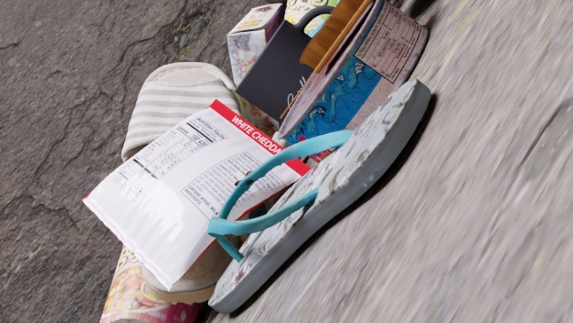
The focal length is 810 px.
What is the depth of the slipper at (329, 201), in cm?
52.2
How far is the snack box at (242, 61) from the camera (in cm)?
87.8
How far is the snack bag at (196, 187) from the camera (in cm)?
65.1
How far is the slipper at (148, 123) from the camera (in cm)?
72.4
